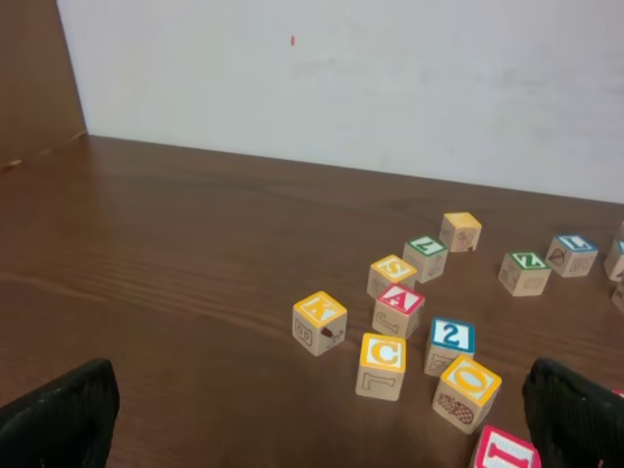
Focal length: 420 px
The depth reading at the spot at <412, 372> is 30 centimeters.
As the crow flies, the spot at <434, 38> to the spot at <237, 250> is 36 centimeters.
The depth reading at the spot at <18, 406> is 7 centimeters.
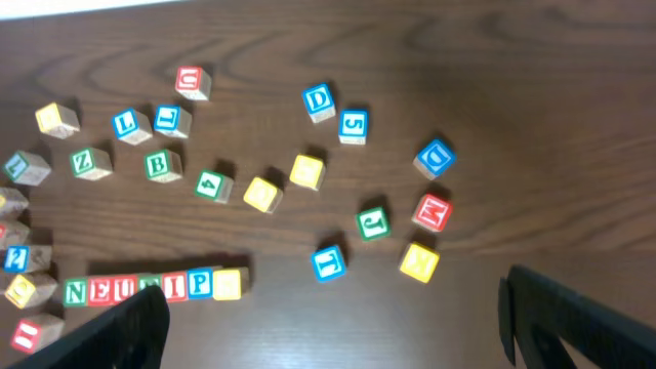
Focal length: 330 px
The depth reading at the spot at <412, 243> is 35 centimeters.
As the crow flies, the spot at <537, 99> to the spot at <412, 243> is 22 centimeters.
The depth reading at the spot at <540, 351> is 8 centimeters.
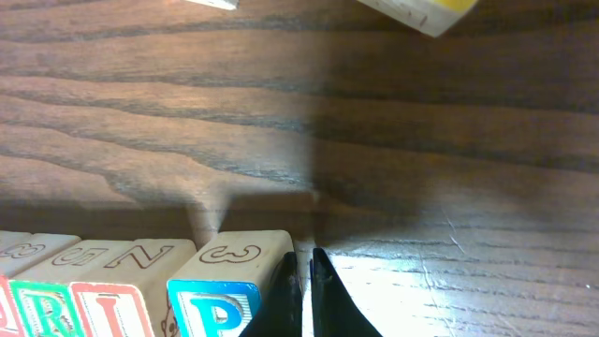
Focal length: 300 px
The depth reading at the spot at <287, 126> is 10 centimeters.
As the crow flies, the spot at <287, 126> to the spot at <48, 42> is 10 centimeters.
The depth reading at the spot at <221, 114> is 10 centimeters.
